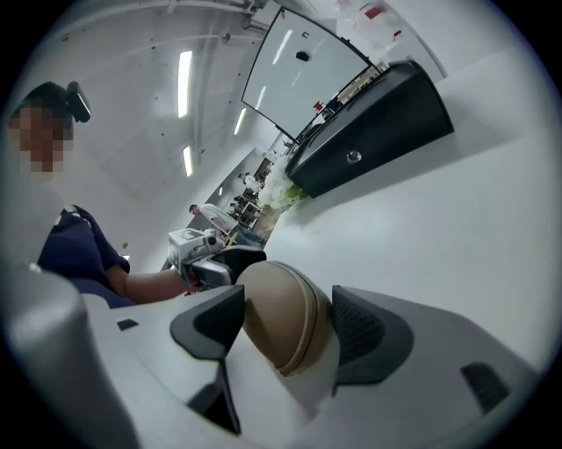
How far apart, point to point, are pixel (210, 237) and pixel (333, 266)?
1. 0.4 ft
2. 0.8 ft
2.

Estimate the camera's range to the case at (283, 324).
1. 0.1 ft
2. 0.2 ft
2.

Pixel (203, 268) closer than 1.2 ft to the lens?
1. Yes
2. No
1.

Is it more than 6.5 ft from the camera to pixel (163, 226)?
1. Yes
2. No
1.

